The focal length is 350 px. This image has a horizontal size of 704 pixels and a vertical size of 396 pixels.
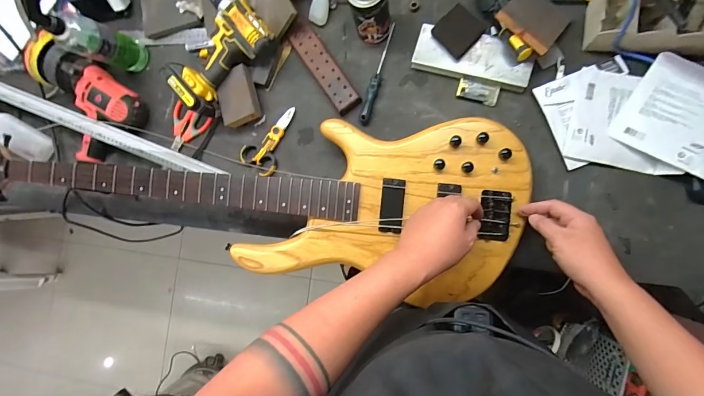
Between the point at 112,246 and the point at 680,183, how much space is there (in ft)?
6.127

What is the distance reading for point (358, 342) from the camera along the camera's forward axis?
386mm

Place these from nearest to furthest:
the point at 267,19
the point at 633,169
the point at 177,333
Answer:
1. the point at 633,169
2. the point at 267,19
3. the point at 177,333

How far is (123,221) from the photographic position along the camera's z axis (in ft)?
2.509

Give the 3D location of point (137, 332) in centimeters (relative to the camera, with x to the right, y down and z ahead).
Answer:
(-96.6, 60.4, 156.2)

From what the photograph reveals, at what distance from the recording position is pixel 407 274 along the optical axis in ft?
1.383

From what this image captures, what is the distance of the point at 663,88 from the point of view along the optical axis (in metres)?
0.552

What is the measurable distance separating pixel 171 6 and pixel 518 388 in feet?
2.794

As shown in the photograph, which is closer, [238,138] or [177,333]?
[238,138]

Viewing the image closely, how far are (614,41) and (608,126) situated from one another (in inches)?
5.33

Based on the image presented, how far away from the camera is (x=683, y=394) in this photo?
0.333m

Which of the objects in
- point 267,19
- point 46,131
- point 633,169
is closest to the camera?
point 633,169

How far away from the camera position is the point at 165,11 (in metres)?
0.715

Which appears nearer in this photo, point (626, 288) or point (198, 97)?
point (626, 288)

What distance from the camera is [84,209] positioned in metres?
0.741

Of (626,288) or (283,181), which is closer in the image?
(626,288)

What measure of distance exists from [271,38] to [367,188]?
0.319m

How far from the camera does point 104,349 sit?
5.112ft

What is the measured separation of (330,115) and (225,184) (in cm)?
22.9

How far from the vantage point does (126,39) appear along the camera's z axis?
2.225ft

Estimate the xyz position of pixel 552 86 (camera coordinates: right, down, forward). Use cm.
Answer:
(34.0, -18.8, 58.8)

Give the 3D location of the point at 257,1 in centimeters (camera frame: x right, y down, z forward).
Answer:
(-17.7, -36.8, 64.9)

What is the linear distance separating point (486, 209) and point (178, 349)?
1515 millimetres
